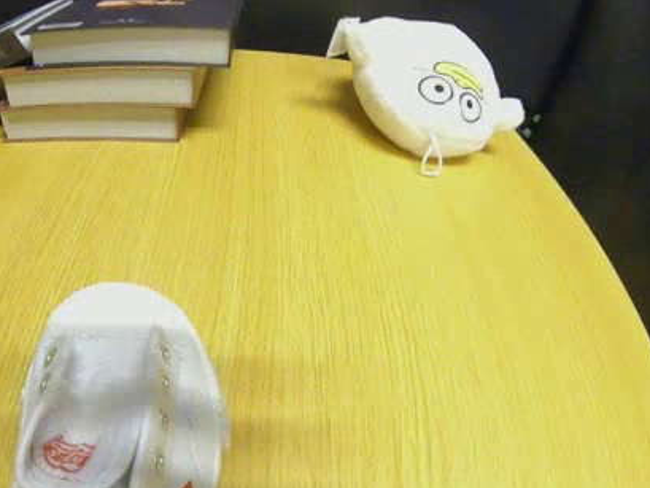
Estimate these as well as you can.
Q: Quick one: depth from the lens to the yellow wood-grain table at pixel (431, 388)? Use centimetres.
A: 26.6
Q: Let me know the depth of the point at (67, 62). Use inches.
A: 14.6
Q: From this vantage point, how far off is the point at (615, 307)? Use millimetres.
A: 357
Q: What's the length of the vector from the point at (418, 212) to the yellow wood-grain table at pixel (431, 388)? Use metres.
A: 0.174
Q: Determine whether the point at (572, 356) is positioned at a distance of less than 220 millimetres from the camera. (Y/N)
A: N
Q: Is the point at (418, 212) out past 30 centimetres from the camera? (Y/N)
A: Y
